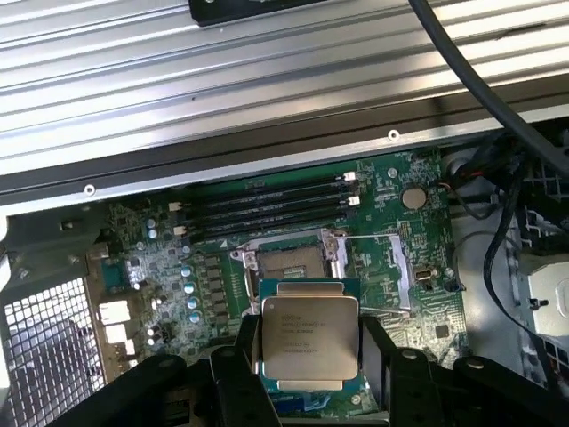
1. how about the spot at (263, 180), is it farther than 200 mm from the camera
Yes.
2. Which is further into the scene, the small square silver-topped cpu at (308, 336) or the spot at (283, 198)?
I think the spot at (283, 198).
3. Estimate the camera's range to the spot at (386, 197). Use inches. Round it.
That's 12 in.
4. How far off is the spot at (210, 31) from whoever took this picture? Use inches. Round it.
Depth: 13 in.
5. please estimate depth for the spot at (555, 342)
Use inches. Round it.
The camera is 11 in from the spot at (555, 342).
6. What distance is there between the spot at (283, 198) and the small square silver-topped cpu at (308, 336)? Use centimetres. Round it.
roughly 18 cm
